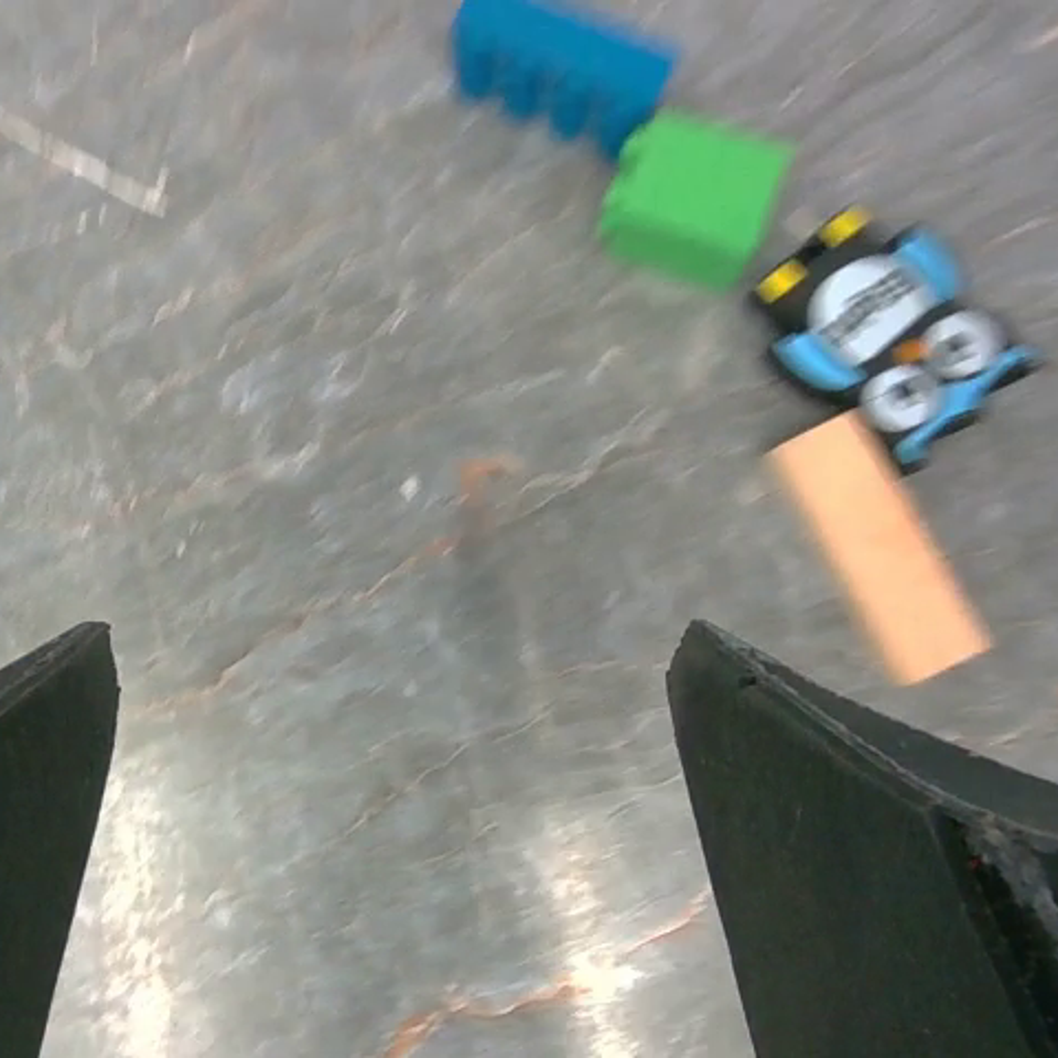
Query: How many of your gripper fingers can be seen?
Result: Two.
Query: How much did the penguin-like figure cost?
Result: I can't tell its price from a photo.
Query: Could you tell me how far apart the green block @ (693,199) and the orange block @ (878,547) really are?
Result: 11.3 cm
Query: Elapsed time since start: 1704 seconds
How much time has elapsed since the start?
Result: 1704 seconds.
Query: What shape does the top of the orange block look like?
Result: A long rectangle.
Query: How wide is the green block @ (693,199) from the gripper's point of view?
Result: 4.7 cm
